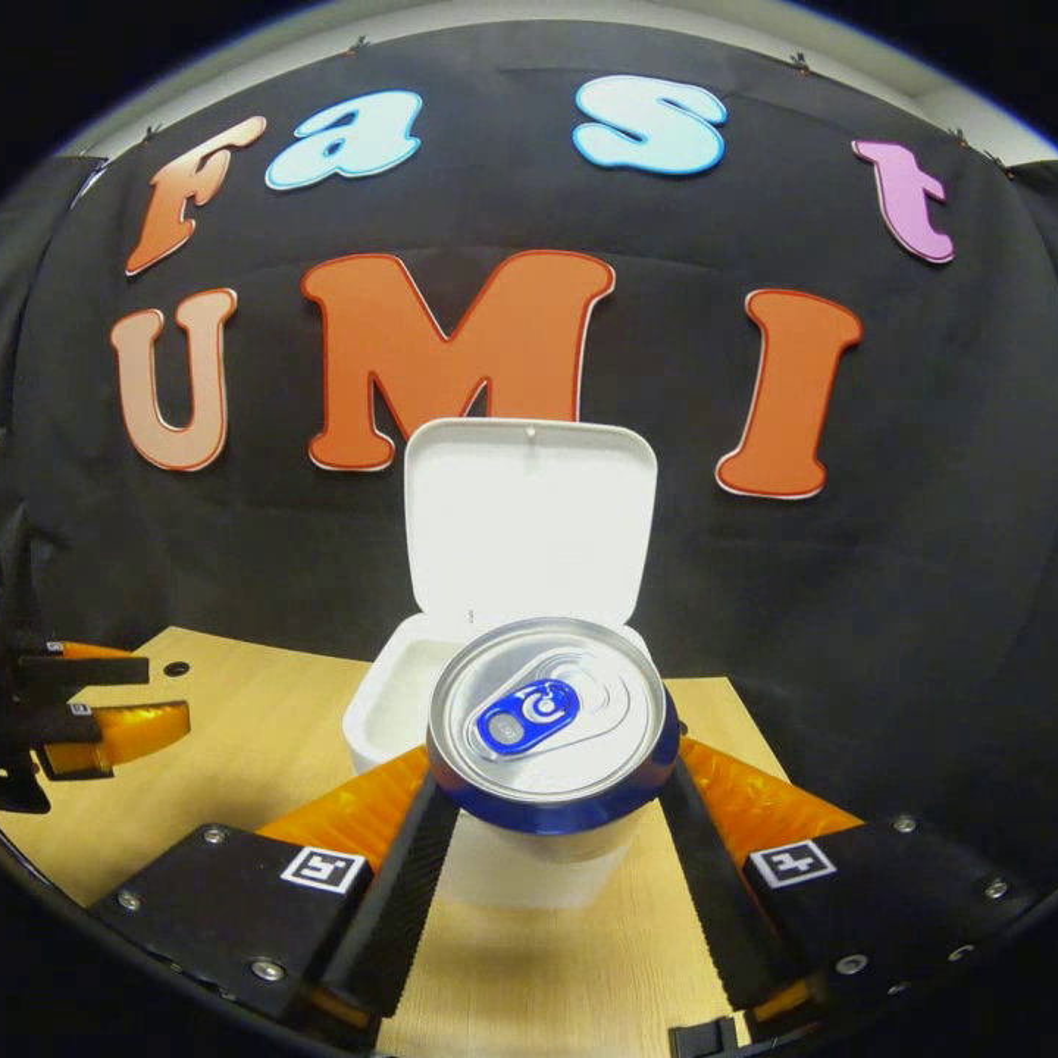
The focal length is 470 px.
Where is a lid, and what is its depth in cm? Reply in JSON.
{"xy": [529, 490], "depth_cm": 34.0}
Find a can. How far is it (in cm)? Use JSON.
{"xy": [550, 707], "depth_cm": 10.3}
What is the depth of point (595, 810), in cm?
8.9
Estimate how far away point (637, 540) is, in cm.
35.0
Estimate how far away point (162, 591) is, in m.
0.640
